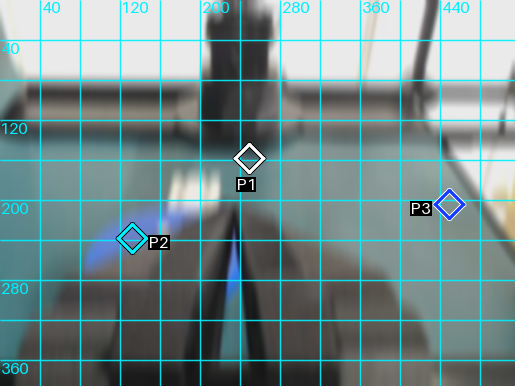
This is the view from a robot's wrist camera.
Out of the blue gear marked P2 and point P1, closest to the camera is the blue gear marked P2.
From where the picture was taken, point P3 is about 27.2 inches away.
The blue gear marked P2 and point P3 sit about 16.6 inches from each other.
